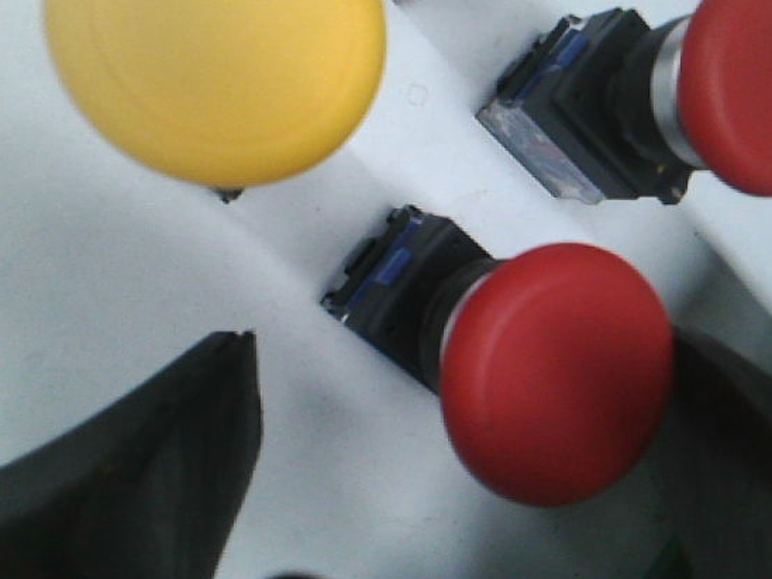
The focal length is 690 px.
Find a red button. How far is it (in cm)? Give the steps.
Location: (558, 364)
Endpoints: (497, 492), (615, 256)
Apparent size = √((615 - 497)² + (492 - 256)²) = 264 px
Real size ≈ 3.8 cm
Depth = focal length · real size / apparent size = 690 · 3.8 / 264 = 9.9 cm
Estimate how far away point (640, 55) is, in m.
0.13
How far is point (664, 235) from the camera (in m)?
0.20
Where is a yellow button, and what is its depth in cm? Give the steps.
Location: (217, 33)
Endpoints: (51, 47), (383, 47)
Apparent size = 383 - 51 = 332 px
Real size ≈ 3.7 cm
Depth = focal length · real size / apparent size = 690 · 3.7 / 332 = 7.7 cm
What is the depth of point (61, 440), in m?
0.08
